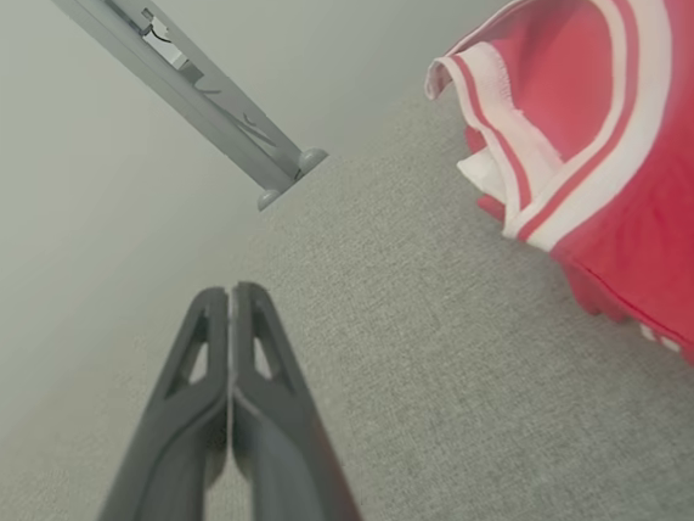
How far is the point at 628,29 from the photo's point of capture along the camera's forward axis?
0.20 metres

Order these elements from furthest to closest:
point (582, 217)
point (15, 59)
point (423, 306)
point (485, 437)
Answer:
point (15, 59)
point (423, 306)
point (485, 437)
point (582, 217)

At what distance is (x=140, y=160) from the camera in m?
0.69

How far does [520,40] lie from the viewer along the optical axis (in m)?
0.25

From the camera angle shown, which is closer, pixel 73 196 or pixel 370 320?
pixel 370 320

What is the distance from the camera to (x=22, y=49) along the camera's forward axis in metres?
0.58

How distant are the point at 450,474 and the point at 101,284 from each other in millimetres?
674

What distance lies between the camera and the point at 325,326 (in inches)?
11.98

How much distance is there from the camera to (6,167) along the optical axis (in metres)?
0.65

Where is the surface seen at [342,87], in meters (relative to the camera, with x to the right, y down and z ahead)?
(-0.005, -0.201, 0.699)

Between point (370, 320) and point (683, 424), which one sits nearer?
point (683, 424)

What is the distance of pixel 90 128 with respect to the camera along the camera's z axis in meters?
0.65

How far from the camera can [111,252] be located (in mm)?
759

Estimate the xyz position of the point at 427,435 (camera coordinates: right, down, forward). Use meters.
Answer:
(0.028, 0.063, 0.235)

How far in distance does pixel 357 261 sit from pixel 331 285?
0.062 ft

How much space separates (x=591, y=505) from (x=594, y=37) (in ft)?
0.47

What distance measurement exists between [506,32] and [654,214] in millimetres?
123

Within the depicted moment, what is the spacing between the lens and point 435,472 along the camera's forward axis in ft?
0.74

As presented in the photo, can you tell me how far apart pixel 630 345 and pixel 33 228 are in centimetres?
70.0

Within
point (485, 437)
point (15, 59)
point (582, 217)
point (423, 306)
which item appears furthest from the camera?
point (15, 59)

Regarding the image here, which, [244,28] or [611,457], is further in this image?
[244,28]

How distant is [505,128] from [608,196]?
0.06 meters

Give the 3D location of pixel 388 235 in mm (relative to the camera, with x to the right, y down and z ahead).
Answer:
(20, -13, 318)
